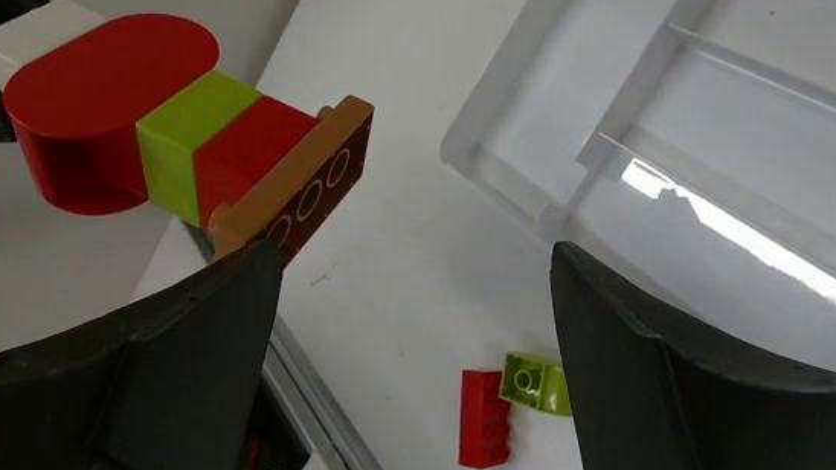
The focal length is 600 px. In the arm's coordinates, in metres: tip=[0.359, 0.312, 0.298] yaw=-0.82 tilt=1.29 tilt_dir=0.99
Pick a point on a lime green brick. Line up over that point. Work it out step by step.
Lime green brick: pixel (211, 103)
Spot straight below the gripper: (725, 326)
Gap right in the image: about -0.050 m
Gap up in the image: about 0.045 m
Image right, in the arm's axes = (cos(yaw), sin(yaw)) = (cos(-0.82), sin(-0.82)) = (0.682, -0.731)
Image up, in the arm's axes = (-sin(yaw), cos(yaw)) = (0.731, 0.682)
Move = gap right * image right + gap up * image up = -0.050 * (0.682, -0.731) + 0.045 * (0.731, 0.682) = (-0.001, 0.067) m
New position = tip + move = (0.359, 0.312) + (-0.001, 0.067) = (0.358, 0.379) m
Length of the move = sqrt((-0.001)^2 + 0.067^2) = 0.067 m
Lined up already (within 0.02 m)? 0.067 >= 0.02, so no
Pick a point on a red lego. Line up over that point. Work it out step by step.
Red lego: pixel (485, 428)
Spot straight below the gripper: (725, 326)
Gap right in the image: about -0.157 m
Gap up in the image: about -0.060 m
Image right, in the arm's axes = (cos(yaw), sin(yaw)) = (cos(-0.82), sin(-0.82)) = (0.682, -0.731)
Image up, in the arm's axes = (-sin(yaw), cos(yaw)) = (0.731, 0.682)
Move = gap right * image right + gap up * image up = -0.157 * (0.682, -0.731) + (-0.060) * (0.731, 0.682) = (-0.151, 0.074) m
New position = tip + move = (0.359, 0.312) + (-0.151, 0.074) = (0.208, 0.386) m
Length of the move = sqrt((-0.151)^2 + 0.074^2) = 0.168 m
Lined up already (within 0.02 m)? 0.168 >= 0.02, so no
